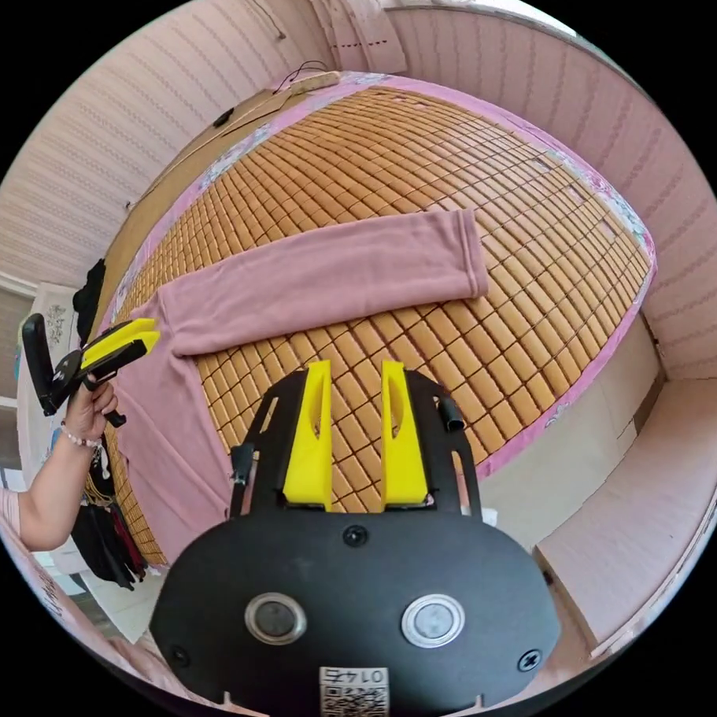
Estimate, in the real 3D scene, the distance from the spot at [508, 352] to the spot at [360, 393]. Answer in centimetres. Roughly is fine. Roughly 17 centimetres
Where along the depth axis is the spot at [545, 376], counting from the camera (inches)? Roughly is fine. Roughly 8 inches
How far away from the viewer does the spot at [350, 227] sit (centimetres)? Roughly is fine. Roughly 27 centimetres
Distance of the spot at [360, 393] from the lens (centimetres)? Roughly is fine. Roughly 25 centimetres
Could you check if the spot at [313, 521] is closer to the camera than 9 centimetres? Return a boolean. True
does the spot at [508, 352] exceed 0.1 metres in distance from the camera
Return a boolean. True
